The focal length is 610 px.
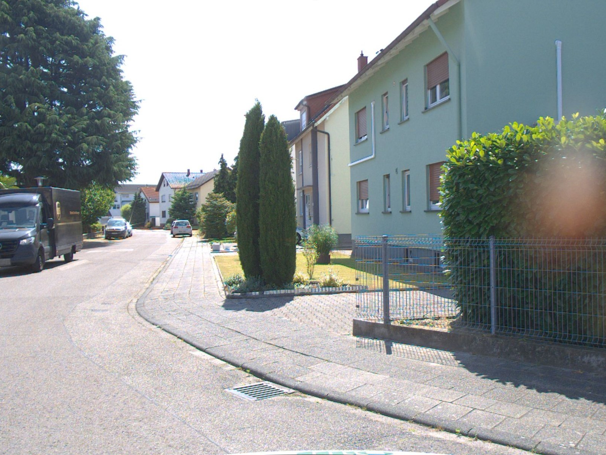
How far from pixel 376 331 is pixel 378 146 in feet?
49.5

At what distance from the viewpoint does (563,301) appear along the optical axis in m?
6.52

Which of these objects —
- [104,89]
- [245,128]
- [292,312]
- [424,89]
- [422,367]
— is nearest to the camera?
[422,367]

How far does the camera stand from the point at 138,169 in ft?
163

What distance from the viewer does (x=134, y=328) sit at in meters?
9.60

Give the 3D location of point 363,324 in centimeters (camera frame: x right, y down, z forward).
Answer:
(80, 122, 807)

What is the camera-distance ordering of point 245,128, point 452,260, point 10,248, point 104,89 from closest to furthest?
point 452,260, point 245,128, point 10,248, point 104,89

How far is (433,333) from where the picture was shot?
24.0 feet

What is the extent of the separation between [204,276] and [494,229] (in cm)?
1139

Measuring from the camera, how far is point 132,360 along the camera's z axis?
24.3 ft

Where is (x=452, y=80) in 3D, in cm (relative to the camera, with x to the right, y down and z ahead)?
(386, -362, 1568)

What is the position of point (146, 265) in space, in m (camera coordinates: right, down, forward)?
(-5.84, 1.37, 22.97)

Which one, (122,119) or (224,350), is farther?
(122,119)

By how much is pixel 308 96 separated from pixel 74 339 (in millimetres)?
32928

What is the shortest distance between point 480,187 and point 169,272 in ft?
47.7

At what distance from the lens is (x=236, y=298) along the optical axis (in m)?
12.0

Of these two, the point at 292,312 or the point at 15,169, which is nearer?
the point at 292,312

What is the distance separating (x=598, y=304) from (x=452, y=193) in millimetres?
2006

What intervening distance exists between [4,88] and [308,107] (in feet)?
65.1

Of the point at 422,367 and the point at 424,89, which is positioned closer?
the point at 422,367

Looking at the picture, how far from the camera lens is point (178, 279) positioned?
1718 cm

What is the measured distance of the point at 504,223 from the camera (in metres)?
6.98

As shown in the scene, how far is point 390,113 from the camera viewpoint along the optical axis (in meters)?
21.5
